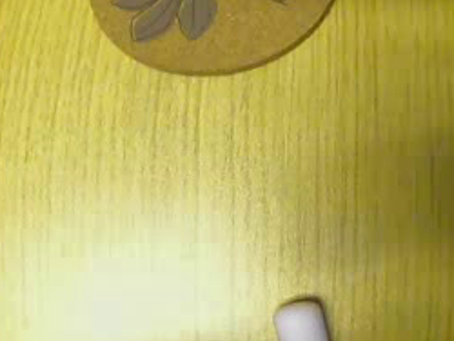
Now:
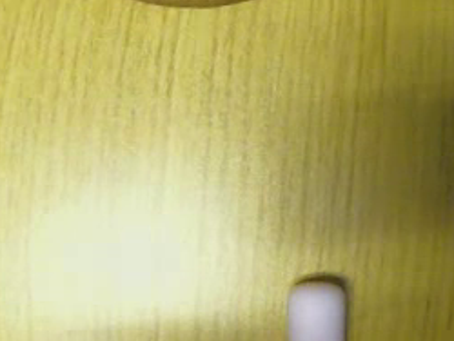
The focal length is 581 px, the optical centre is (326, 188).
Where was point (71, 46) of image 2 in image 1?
[108, 112]
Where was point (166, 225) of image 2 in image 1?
[202, 263]
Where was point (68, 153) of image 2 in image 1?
[112, 205]
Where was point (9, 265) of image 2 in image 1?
[66, 304]
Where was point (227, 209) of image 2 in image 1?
[254, 247]
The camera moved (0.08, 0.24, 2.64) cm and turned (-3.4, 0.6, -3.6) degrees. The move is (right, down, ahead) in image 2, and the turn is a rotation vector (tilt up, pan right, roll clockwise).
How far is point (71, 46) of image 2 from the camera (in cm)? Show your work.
In image 1: (108, 112)
Lens distortion: too large to triangulate
Estimated depth ≈ 13.9 cm
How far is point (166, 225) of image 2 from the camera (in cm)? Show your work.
In image 1: (202, 263)
Lens distortion: too large to triangulate
Estimated depth ≈ 14.1 cm
